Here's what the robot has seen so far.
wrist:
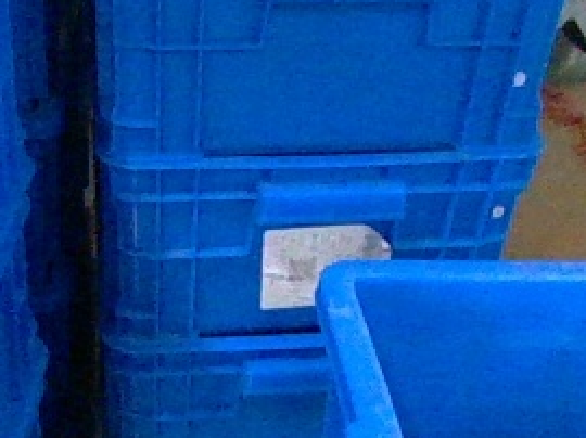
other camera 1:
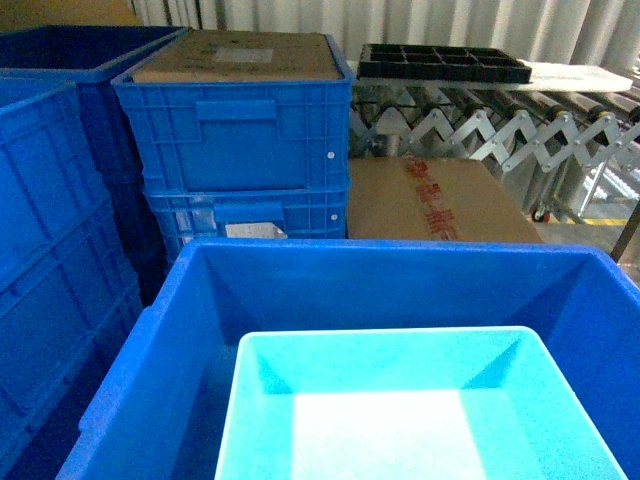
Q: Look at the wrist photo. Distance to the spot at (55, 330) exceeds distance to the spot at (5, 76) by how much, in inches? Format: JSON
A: {"estimate_in": 8.0}
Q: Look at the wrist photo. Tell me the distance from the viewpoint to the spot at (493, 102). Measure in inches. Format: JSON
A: {"estimate_in": 24.5}
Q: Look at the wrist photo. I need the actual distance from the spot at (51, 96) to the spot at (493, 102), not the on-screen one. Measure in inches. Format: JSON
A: {"estimate_in": 12.2}
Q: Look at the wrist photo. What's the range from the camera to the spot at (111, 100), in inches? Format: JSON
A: {"estimate_in": 22.1}
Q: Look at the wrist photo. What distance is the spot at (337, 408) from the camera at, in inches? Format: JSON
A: {"estimate_in": 15.8}
